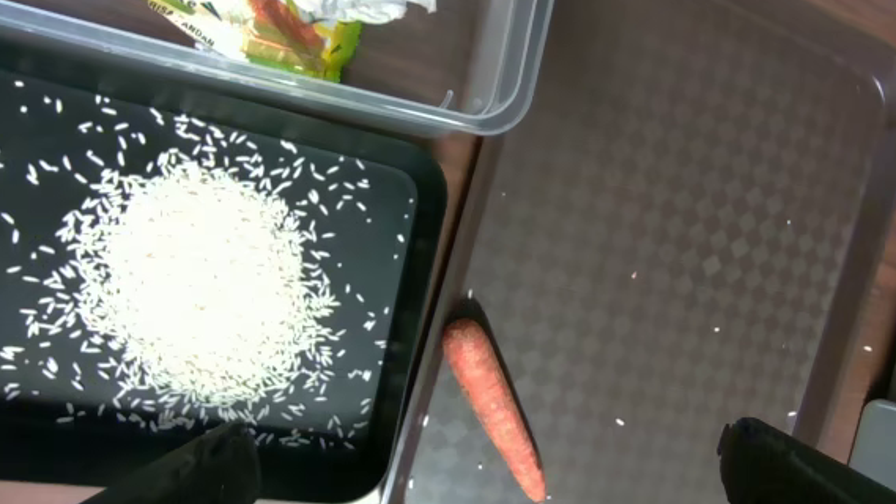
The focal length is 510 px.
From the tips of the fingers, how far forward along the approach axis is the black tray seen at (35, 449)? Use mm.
111 mm.

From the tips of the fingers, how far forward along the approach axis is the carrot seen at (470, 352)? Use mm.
165 mm.

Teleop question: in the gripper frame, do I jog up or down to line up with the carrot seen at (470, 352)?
Down.

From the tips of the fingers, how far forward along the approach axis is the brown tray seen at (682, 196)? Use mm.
251 mm.

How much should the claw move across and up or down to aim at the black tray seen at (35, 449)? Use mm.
Left: 218 mm, down: 116 mm.

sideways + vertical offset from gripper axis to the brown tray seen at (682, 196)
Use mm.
Right: 129 mm, down: 33 mm.

